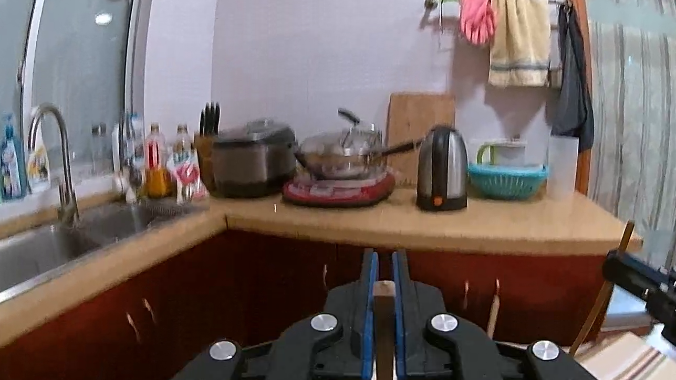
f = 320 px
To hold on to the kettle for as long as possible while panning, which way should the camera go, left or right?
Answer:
right
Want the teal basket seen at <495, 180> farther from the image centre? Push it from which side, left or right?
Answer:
left
